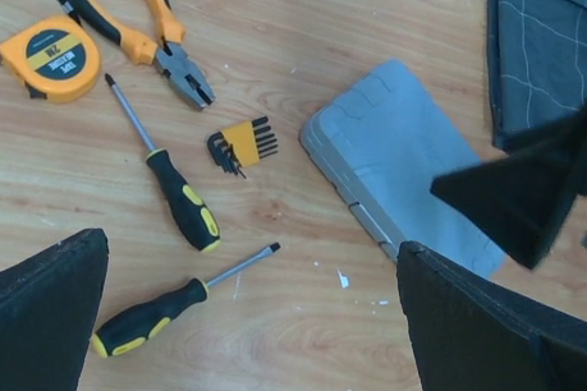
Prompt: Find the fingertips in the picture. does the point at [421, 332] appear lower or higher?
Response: lower

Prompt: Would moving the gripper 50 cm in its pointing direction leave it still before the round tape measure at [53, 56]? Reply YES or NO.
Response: NO

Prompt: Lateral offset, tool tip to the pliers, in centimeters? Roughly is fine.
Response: left: 7 cm

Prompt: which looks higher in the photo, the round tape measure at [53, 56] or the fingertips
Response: the round tape measure at [53, 56]

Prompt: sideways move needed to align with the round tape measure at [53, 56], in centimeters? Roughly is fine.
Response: left: 15 cm

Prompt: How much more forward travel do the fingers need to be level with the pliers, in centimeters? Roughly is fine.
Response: ~25 cm

